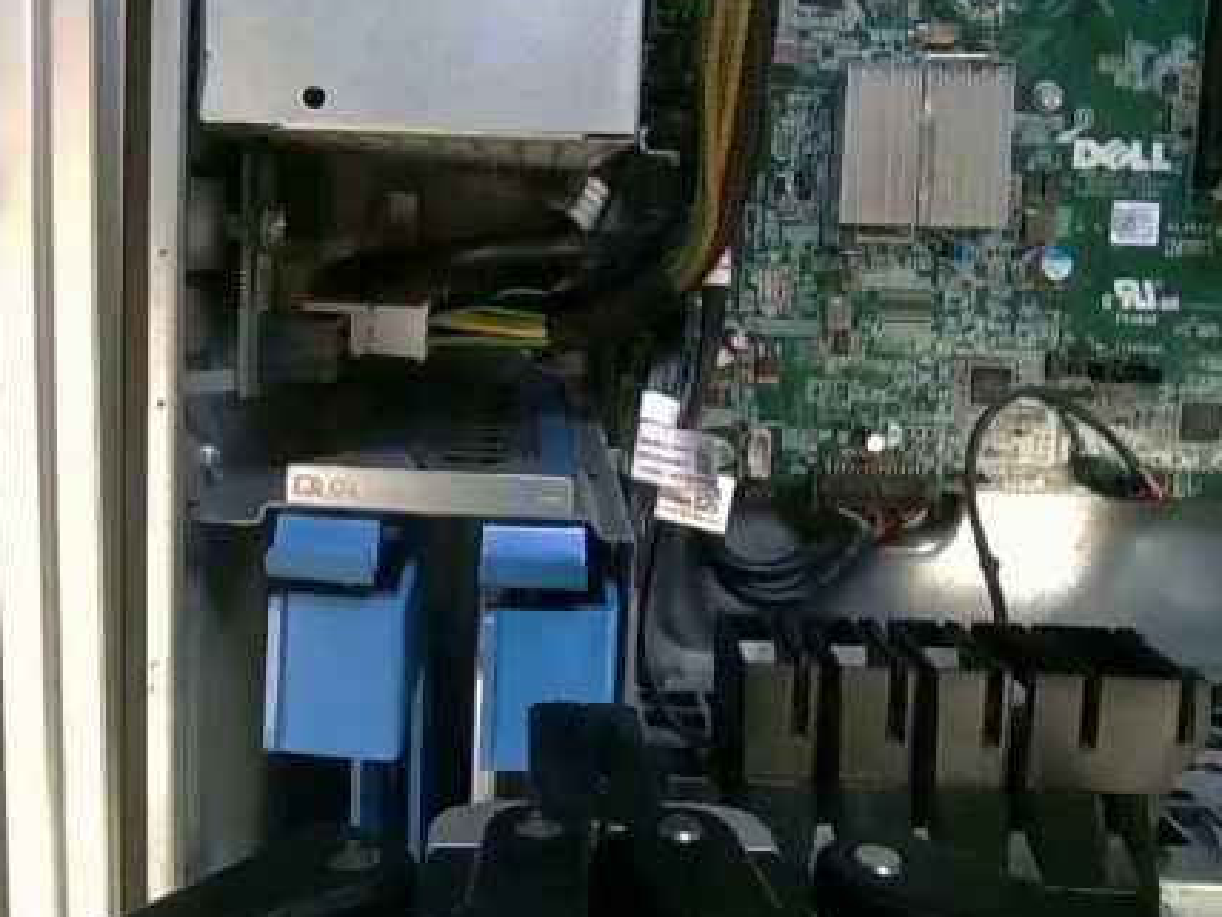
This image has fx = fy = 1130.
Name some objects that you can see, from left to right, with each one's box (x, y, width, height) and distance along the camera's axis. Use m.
1. black cable bundle: [702, 517, 175, 100]; 0.295 m
2. black cable bundle: [962, 383, 203, 240]; 0.296 m

